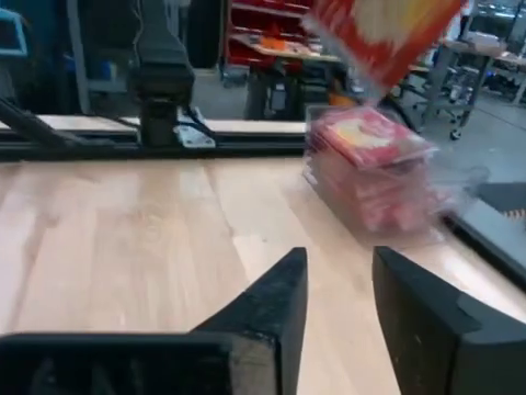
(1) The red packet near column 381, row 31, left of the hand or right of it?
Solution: That's right.
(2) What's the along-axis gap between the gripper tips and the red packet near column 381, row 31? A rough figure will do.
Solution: The red packet near column 381, row 31 is 9 in ahead.
